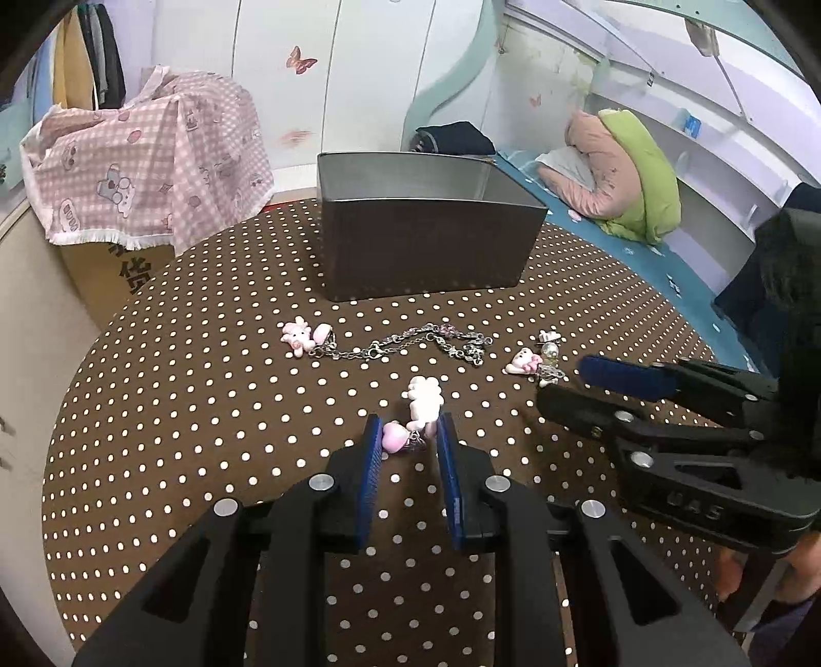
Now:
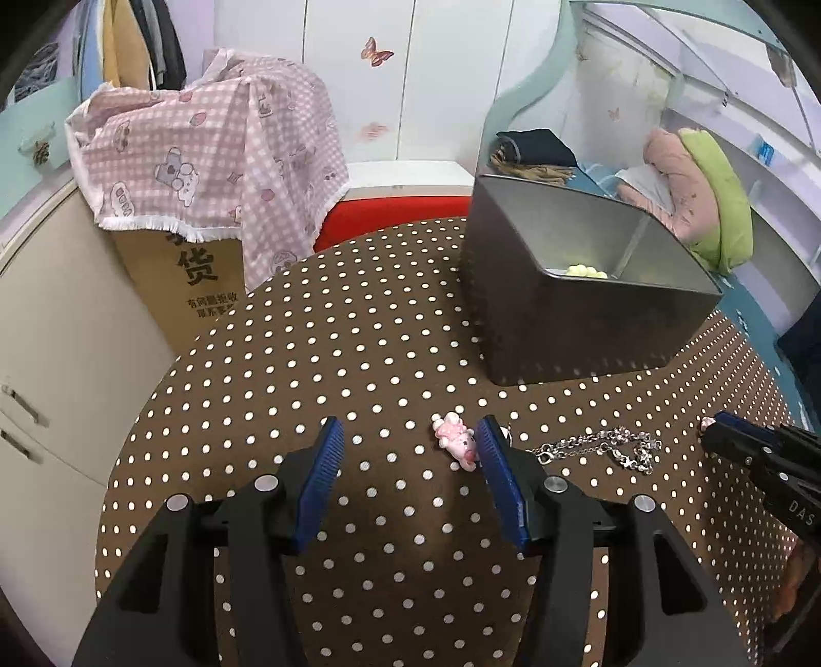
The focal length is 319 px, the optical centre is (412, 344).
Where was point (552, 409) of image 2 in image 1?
[378, 315]
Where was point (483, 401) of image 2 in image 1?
[318, 313]
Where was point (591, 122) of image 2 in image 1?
[512, 111]
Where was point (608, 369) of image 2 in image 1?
[442, 288]
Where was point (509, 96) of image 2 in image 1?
[428, 93]
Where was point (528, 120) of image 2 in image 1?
[447, 114]
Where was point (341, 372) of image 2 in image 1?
[221, 304]
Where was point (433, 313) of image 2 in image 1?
[293, 261]
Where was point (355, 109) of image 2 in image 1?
[280, 117]
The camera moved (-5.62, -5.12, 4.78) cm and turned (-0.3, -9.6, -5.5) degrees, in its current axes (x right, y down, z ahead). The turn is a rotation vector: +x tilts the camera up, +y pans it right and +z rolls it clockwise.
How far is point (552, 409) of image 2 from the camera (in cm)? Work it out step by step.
In image 1: (378, 315)
Lens distortion: too large to triangulate
Estimated depth: about 14.5 cm
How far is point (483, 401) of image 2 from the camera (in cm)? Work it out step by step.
In image 1: (318, 313)
Lens distortion: small
Without the rotation = (318, 313) rotated by (0.3, 9.6, 5.5) degrees = (377, 306)
Disparity in x = 377 - 483 = -106 px
Pixels from centre = 377 - 412 = -35 px
Depth = (focal length * move right - pixels from centre * move ahead) / disparity = (319 * (-5.62) - (-35) * 4.78) / (-106) = (-1792.78 - (-167.3)) / (-106) = -1625.48 / (-106) = 15.3 cm
